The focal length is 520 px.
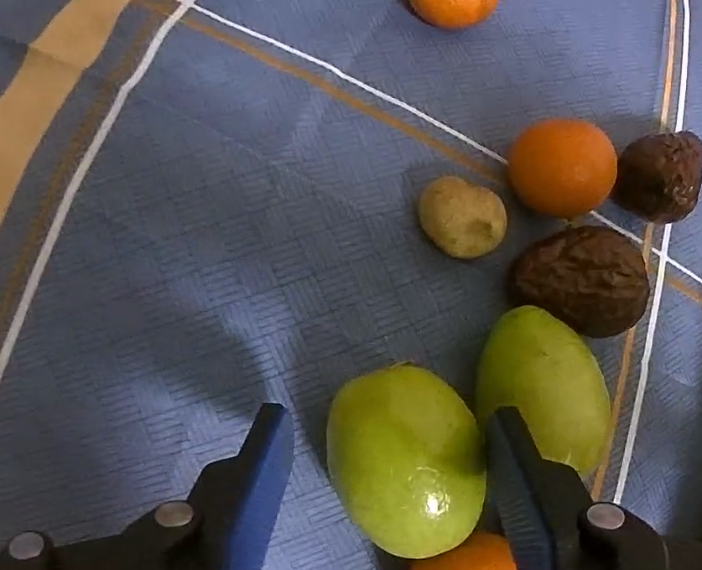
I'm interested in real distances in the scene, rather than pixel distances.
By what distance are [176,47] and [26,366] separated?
0.11 m

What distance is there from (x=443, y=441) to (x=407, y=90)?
0.11m

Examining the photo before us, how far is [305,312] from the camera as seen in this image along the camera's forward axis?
0.14m

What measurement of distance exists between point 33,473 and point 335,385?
3.70 inches

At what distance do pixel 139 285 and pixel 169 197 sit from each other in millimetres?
27

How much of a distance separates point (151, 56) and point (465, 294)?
12.9 centimetres

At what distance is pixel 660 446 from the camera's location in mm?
158

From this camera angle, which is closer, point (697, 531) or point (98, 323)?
point (98, 323)

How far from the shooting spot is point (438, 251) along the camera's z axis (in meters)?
0.16

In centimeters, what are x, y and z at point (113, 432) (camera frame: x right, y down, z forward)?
(-6.6, 4.1, 12.9)

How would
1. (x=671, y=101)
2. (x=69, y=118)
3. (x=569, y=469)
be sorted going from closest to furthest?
(x=569, y=469) → (x=69, y=118) → (x=671, y=101)

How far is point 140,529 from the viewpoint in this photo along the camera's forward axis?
0.07 meters

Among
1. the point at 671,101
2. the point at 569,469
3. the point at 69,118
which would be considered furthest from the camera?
the point at 671,101

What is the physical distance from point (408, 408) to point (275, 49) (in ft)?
0.40

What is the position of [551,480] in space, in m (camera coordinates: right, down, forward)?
(0.036, 0.036, 0.085)

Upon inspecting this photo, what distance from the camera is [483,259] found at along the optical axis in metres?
0.16

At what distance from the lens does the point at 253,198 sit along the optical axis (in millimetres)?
148

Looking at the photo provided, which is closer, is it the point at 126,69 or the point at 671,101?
the point at 126,69

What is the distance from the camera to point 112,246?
0.452 ft

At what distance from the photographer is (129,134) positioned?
0.14m

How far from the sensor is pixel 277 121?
15.4 cm

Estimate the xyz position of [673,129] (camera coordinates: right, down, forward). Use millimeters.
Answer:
(142, -69, 188)

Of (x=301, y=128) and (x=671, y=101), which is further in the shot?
(x=671, y=101)
